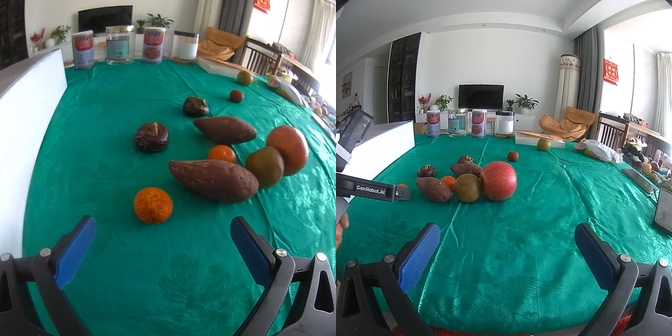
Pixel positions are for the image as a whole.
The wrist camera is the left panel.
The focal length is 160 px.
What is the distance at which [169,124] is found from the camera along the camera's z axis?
0.753 ft

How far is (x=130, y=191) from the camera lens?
0.509 feet

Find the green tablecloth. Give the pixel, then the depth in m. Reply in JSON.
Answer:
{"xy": [116, 81], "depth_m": 0.314}

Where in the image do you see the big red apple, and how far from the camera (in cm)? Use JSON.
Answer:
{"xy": [289, 148], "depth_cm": 15.5}

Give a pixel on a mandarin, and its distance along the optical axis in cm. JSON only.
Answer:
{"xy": [153, 205], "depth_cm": 12.4}

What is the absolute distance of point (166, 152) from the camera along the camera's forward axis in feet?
0.635

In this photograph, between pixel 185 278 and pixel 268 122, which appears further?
pixel 268 122

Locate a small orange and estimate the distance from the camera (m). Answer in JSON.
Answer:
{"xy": [222, 153], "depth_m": 0.171}

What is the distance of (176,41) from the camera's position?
16.31 inches

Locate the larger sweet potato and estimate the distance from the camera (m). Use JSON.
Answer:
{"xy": [214, 180], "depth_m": 0.138}

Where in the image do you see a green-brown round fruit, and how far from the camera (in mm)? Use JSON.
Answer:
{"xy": [265, 166], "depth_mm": 151}

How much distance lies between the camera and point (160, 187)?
162mm

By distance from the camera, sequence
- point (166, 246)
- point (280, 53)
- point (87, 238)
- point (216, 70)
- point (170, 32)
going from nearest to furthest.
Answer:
point (87, 238), point (166, 246), point (216, 70), point (280, 53), point (170, 32)

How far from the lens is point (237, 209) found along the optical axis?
15.6cm

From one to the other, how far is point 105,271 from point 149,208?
64mm

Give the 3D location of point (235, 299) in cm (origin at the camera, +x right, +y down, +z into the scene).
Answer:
(5.9, 11.1, 9.8)

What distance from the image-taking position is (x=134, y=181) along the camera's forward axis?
16.3cm

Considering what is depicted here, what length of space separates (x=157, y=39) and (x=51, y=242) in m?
0.507

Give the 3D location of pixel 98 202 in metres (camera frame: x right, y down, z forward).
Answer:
(-0.065, 0.032, 0.143)

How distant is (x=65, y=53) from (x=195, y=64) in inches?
99.82

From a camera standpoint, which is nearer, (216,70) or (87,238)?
(87,238)

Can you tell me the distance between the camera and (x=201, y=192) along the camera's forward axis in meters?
0.147

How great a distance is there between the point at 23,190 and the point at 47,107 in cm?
14.3
